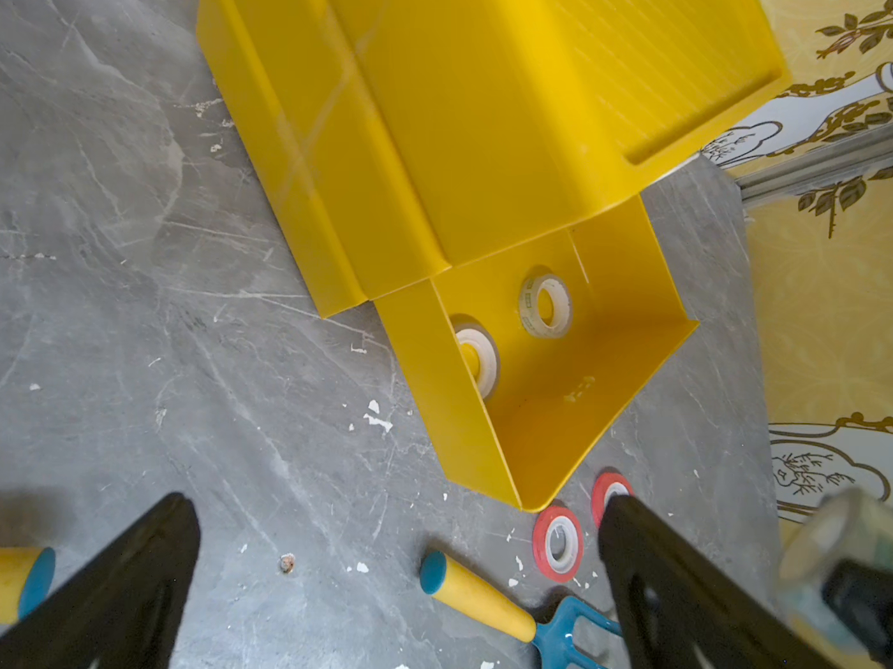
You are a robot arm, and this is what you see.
**Question:** I need the offset from my fingertips to the tape roll seen at (557,520) along my own left/right, up/down and forward/back axes. Measure in cm.
**Answer:** right by 14.1; down by 25.0; forward by 17.5

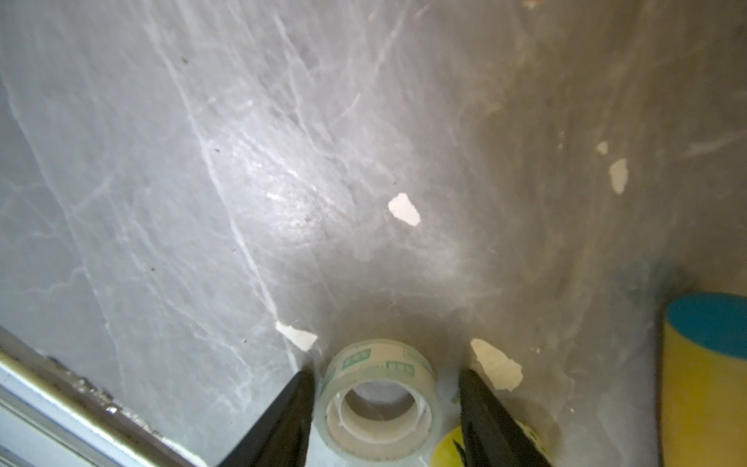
**Question:** I need the offset from my fingertips to the tape roll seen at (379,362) along my own left/right, up/down and forward/back axes. Measure in cm.
**Answer:** left by 0.1; up by 1.8; back by 0.6

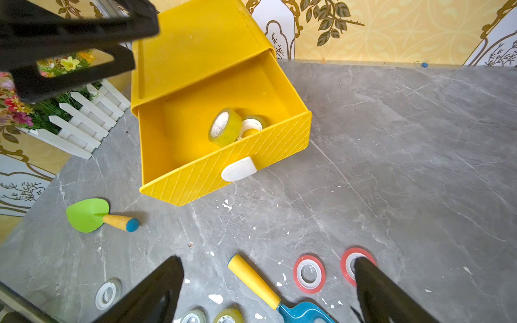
**Question:** I need the offset from my fingertips to the tape roll seen at (313,287) along my own left/right, up/down and forward/back axes. Measure in cm.
**Answer:** right by 7.6; down by 20.6; forward by 11.3

